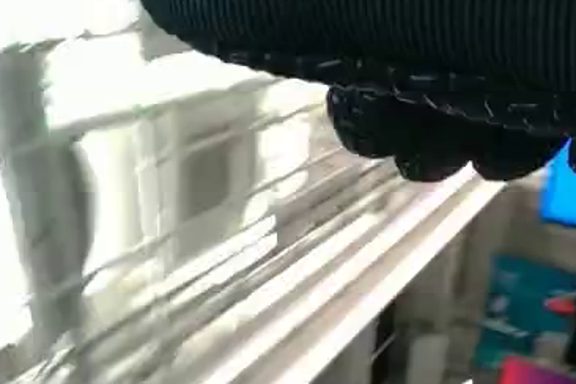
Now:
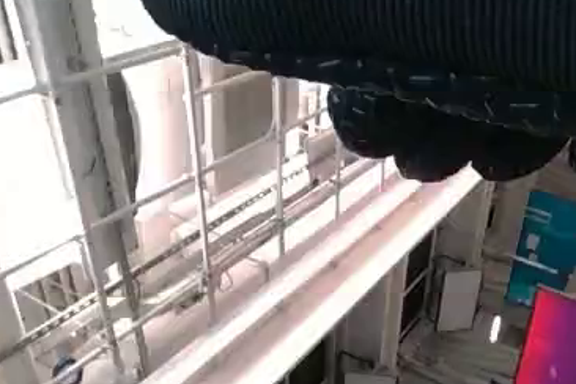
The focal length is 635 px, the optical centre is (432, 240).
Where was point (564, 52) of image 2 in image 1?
on the gripper
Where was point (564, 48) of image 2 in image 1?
on the gripper
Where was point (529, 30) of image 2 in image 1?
on the gripper
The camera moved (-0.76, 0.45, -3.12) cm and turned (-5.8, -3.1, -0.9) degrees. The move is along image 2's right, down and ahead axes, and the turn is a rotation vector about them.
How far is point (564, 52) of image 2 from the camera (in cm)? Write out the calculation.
In image 1: it moves with the camera, so can't triangulate
Estimated depth ≈ 6.4 cm
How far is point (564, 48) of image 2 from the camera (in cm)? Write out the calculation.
In image 1: it moves with the camera, so can't triangulate
Estimated depth ≈ 6.4 cm
